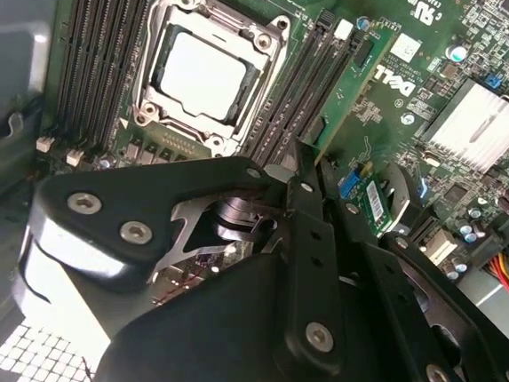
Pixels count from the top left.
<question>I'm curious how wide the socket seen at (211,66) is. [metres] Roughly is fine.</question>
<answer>0.08 metres</answer>
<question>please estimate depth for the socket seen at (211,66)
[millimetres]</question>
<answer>203 millimetres</answer>
